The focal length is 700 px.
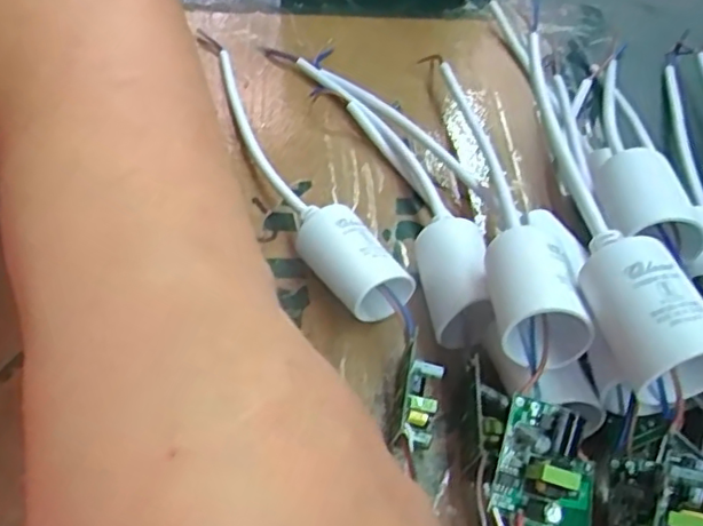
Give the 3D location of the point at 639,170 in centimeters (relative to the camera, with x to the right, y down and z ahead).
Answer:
(11.1, -3.6, 26.9)

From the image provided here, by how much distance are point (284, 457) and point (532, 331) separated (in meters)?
0.11

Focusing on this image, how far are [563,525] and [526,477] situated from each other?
0.069 feet

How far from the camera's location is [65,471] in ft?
0.42

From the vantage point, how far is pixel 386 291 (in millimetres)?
255

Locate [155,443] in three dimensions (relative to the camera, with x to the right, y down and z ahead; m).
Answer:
(-0.036, 0.033, 0.129)

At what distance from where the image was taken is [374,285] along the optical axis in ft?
0.83

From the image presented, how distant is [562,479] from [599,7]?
34.8cm

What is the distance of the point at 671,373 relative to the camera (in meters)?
0.20

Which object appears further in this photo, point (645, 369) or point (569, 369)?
point (569, 369)

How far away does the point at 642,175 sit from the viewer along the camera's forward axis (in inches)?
10.63

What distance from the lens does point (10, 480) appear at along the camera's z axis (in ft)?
0.74

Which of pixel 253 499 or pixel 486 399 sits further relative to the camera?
pixel 486 399

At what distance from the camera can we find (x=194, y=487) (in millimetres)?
128

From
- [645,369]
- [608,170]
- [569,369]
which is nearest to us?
[645,369]

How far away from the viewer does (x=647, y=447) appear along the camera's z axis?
231 millimetres

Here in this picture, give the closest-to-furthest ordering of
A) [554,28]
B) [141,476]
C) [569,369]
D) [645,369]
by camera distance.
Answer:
[141,476]
[645,369]
[569,369]
[554,28]

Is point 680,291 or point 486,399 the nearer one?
point 680,291

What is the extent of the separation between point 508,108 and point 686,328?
235 millimetres

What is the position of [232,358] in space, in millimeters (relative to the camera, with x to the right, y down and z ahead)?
(-24, 19, 139)

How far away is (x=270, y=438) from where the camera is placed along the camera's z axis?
5.38 inches

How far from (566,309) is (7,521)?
0.608ft

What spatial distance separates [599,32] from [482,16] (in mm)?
71
